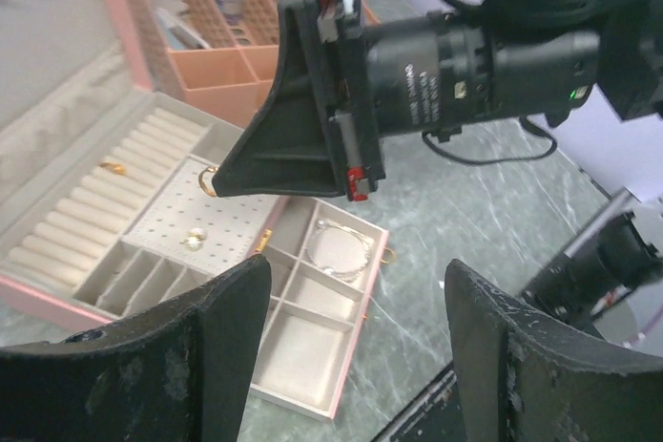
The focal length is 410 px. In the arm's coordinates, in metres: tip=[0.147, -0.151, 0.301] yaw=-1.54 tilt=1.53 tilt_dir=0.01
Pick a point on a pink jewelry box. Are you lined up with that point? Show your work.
Pink jewelry box: at (93, 202)
Going straight down, the gripper lands at: (256, 413)
Offset right in the picture ≈ -0.176 m
Offset up in the picture ≈ 0.145 m
Picture right, in the arm's axes = (cos(yaw), sin(yaw)) = (cos(-1.54), sin(-1.54)) = (0.031, -1.000)
Picture up, in the arm's axes = (-sin(yaw), cos(yaw)) = (1.000, 0.031)
Move = offset right × picture right + offset up × picture up = -0.176 × (0.031, -1.000) + 0.145 × (1.000, 0.031) = (0.140, 0.180) m
Target = tip + move = (0.147, -0.151) + (0.140, 0.180) = (0.287, 0.029) m
Length of the move = √(0.140² + 0.180²) = 0.228 m
Lined up (within 0.02 m)? 0.228 ≥ 0.02, so no
